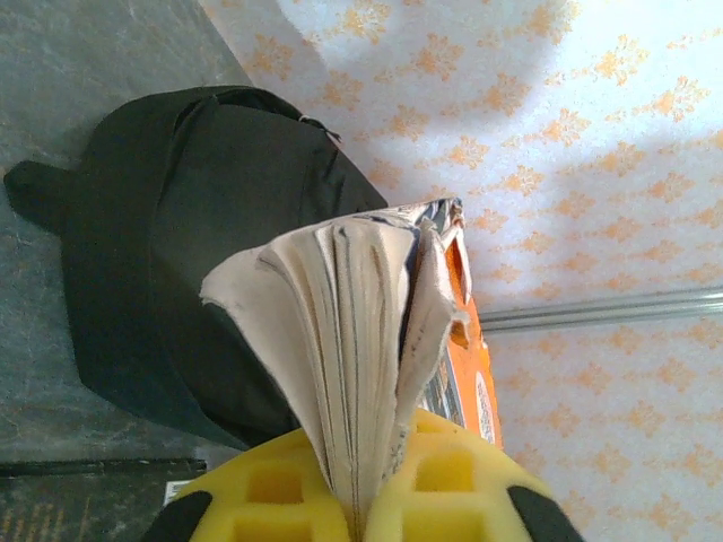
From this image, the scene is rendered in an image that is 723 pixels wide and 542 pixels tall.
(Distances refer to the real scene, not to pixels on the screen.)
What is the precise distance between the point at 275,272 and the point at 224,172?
25.9cm

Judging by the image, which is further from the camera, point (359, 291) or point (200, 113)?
point (200, 113)

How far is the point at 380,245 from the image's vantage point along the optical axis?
0.066 metres

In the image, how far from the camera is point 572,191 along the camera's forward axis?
63.6 centimetres

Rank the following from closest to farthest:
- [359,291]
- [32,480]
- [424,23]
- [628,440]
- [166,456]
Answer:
[359,291]
[32,480]
[166,456]
[424,23]
[628,440]

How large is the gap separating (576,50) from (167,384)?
0.518 meters

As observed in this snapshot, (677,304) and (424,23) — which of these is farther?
(677,304)

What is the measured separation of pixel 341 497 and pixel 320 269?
0.032m

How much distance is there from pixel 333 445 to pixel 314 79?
552mm

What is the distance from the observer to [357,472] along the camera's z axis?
6.3 cm

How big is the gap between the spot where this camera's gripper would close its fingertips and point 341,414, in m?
0.034

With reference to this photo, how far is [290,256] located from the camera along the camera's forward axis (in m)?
0.066

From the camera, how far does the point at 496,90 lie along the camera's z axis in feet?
1.742

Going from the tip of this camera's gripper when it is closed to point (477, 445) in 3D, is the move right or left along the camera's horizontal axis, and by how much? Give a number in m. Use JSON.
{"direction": "right", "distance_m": 0.019}

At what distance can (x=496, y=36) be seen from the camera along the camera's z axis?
481 millimetres

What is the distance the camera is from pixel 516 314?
0.884 m

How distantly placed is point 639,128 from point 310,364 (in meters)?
0.627

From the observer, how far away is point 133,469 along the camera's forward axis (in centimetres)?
31.6

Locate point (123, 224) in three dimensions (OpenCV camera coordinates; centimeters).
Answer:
(-13.7, -2.8, 26.0)

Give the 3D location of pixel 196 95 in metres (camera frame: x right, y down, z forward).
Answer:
(-0.103, -0.114, 0.286)

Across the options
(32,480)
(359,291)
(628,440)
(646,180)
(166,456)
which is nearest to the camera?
(359,291)

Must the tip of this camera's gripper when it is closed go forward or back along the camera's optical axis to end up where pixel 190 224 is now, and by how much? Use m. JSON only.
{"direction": "forward", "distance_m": 0.196}

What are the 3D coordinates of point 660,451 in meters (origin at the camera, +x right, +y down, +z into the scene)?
(0.470, 0.276, 0.679)

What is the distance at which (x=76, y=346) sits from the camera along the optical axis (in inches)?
11.61

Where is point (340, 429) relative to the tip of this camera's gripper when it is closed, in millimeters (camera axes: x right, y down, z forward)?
(-3, -12, -30)

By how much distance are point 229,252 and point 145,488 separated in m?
0.183
